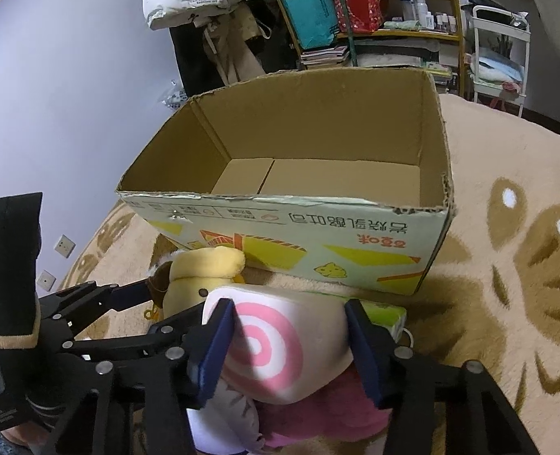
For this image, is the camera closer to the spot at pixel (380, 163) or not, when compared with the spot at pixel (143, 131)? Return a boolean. true
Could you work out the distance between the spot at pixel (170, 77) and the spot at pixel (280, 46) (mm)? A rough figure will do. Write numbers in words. five hundred sixty-nine millimetres
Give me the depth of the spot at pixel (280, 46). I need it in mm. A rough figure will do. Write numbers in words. nine hundred fifty-nine millimetres
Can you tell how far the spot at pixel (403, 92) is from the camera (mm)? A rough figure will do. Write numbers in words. one hundred sixty-eight millimetres
